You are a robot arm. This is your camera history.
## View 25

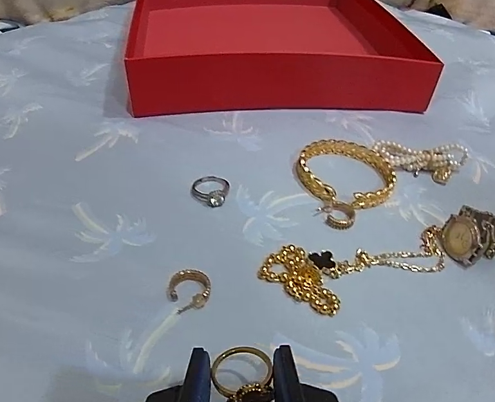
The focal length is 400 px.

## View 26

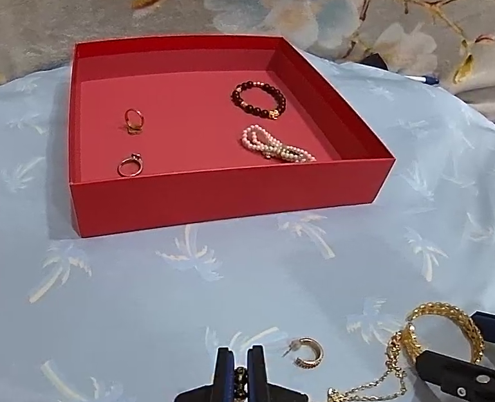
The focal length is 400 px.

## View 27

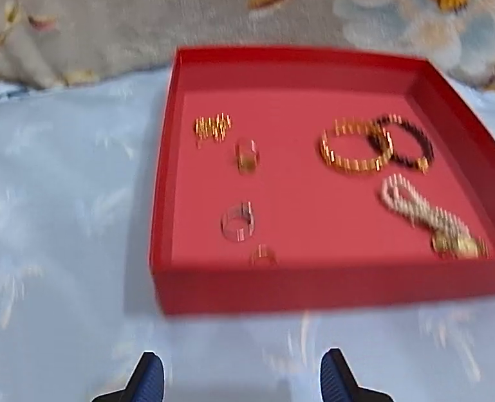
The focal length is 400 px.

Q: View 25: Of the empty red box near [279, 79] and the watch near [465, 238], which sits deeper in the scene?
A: The empty red box is farther.
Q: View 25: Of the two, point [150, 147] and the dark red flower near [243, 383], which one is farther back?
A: Point [150, 147] is further away.
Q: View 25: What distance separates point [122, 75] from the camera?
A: It's about 32.8 cm away.
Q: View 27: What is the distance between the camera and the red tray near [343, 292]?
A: The red tray near [343, 292] sits about 18.7 cm away.
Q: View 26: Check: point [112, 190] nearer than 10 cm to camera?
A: No
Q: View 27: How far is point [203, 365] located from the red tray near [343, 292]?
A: Looks like 7.7 cm.
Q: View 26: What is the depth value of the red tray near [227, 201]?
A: Estimated at 27.0 cm.
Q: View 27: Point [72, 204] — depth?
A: Its depth is about 26.3 cm.
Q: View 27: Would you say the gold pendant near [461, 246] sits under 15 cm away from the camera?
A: No
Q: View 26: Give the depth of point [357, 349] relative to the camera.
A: That's 20.7 cm.
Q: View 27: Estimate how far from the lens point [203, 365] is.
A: Depth: 17.5 cm.
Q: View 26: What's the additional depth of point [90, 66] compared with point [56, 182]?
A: Around 10.2 cm, I think.
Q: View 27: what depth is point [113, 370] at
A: About 17.0 cm.
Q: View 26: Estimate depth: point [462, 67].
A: About 59.9 cm.
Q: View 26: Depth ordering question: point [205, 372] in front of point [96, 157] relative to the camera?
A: Yes
